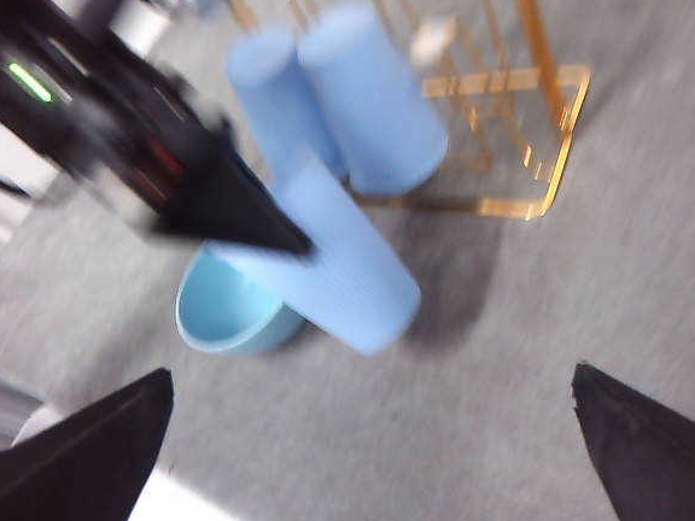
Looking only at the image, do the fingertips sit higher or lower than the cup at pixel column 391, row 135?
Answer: Lower
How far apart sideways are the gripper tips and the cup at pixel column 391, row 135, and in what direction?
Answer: Right: 1.2 centimetres
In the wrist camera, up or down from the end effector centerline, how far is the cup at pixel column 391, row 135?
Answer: Up: 1.3 centimetres
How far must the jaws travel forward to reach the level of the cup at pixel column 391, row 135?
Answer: 27.1 centimetres
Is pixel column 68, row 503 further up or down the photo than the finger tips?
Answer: Down
